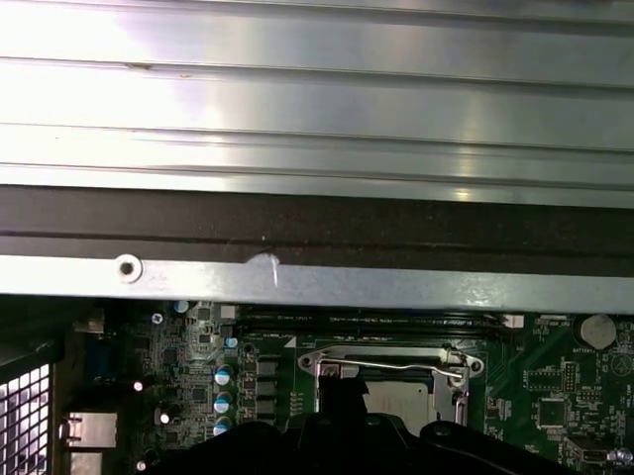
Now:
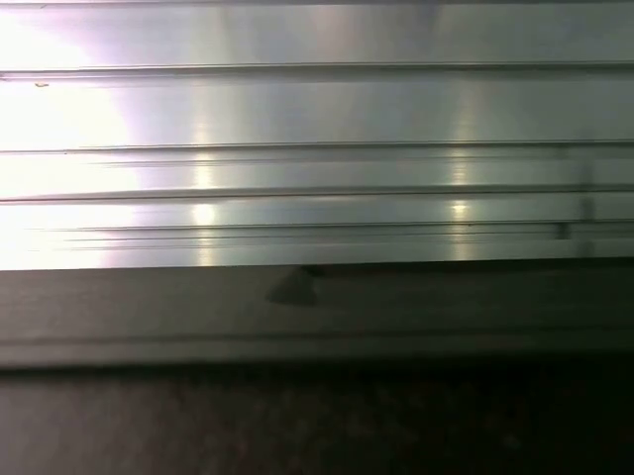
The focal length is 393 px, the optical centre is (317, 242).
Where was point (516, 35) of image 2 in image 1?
[577, 61]
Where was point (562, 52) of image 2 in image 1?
[612, 77]
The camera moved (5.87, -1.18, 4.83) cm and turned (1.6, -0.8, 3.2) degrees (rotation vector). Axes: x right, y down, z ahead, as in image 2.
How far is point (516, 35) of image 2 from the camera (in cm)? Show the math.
Match in image 1: (577, 61)
Lens distortion: small
With the camera's turn undone = (577, 61) rotated by (-1.6, 0.8, -3.2) degrees = (571, 58)
Parallax in x = 571 - 516 = 55 px
Pixels from centre = 571 - 317 = 254 px
Depth = (focal length · move right - pixels from centre · move ahead) / parallax = (393 · 5.87 - 254 · 4.83) / 55 = (2306.91 - 1226.82) / 55 = 1080.09 / 55 = 19.6 cm
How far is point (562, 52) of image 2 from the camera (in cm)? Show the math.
Match in image 1: (612, 77)
Lens distortion: small
With the camera's turn undone = (612, 77) rotated by (-1.6, 0.8, -3.2) degrees = (608, 72)
Parallax in x = 608 - 562 = 46 px
Pixels from centre = 608 - 317 = 291 px
Depth = (focal length · move right - pixels from centre · move ahead) / parallax = (393 · 5.87 - 291 · 4.83) / 46 = (2306.91 - 1405.53) / 46 = 901.38 / 46 = 19.6 cm
